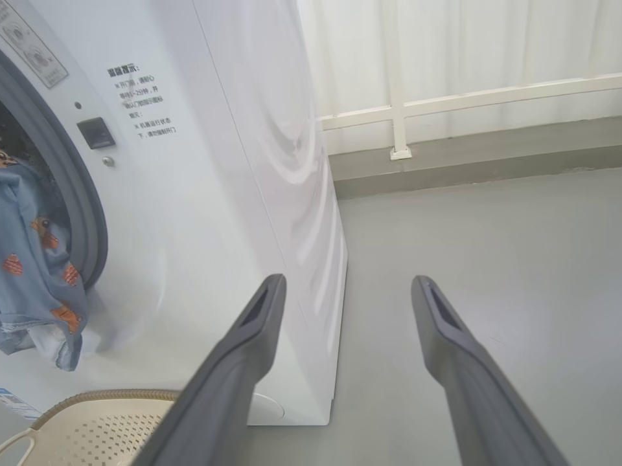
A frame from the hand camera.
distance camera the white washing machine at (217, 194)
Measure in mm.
257 mm
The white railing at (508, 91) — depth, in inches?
39.3 in
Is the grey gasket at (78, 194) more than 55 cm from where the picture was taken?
no
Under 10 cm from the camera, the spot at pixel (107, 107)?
no
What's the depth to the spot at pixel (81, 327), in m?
0.354 m
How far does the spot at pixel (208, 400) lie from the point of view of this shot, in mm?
63 mm
